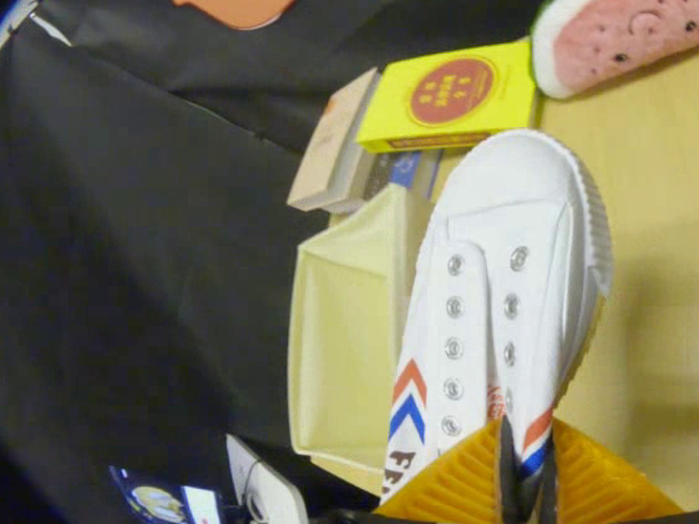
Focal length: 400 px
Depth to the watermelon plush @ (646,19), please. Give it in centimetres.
approx. 24.7cm
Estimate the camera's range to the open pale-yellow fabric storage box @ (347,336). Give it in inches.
approx. 18.6in
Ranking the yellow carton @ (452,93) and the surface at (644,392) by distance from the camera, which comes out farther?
the yellow carton @ (452,93)
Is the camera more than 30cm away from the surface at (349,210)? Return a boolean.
true
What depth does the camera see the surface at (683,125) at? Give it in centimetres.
approx. 26.8cm
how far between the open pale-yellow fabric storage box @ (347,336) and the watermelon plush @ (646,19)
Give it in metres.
approx. 0.521m
